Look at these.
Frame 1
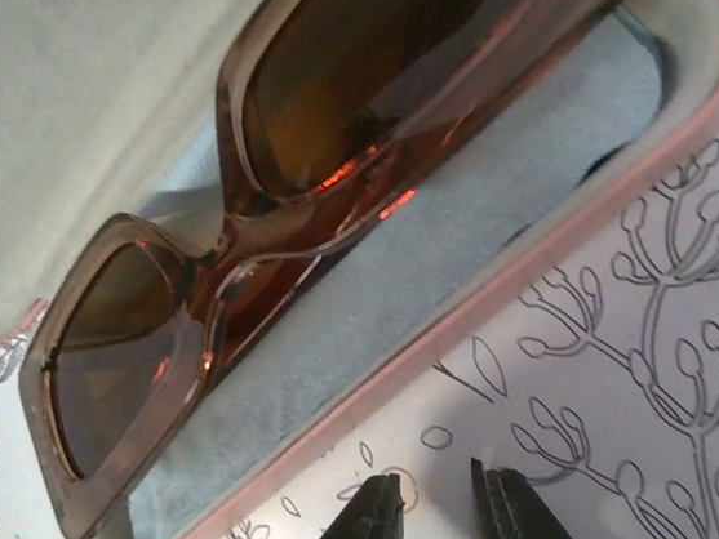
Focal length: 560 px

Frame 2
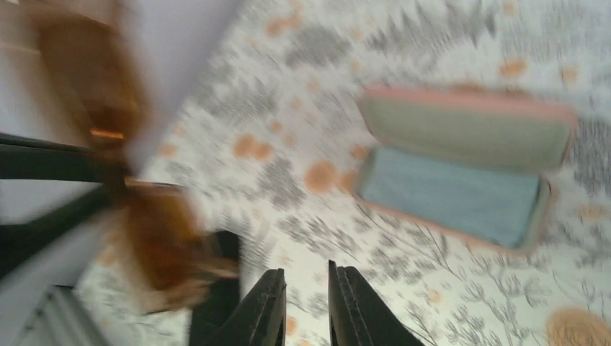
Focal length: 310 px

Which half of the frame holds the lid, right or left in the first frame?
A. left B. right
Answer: A.
